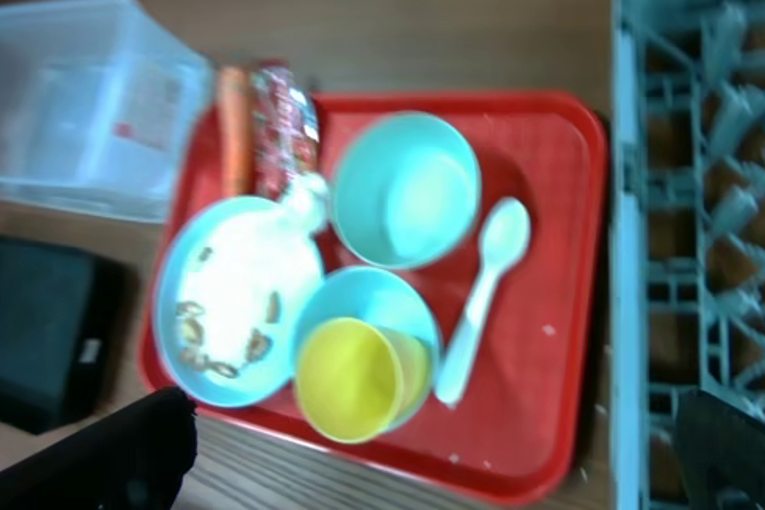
the red tray @ x=488, y=448 relative offset (hand frame) ... 0.039 m right; 0.225 m down; 0.194 m forward
